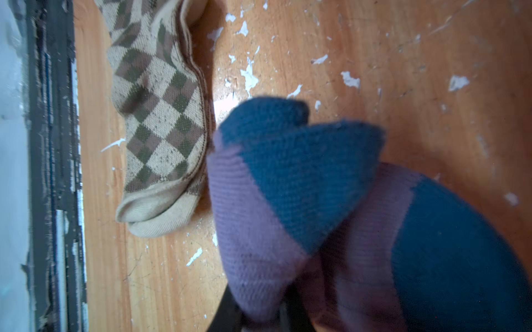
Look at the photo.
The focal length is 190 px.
By how much, and which way, is the argyle sock at x=159, y=89 off to the side of the gripper? I need it in centimetres. Roughly is fine. Tell me briefly.
=> My estimate is 8 cm to the left.
What's the depth to the argyle sock at x=159, y=89? I need it in centimetres. Roughly is fine. Tell me briefly.
=> Roughly 14 cm.
Find how much the argyle sock at x=159, y=89 is above or below the end effector axis, per the wrist camera. I need it in centimetres. Roughly is fine. Tell me briefly.
=> About 7 cm up.
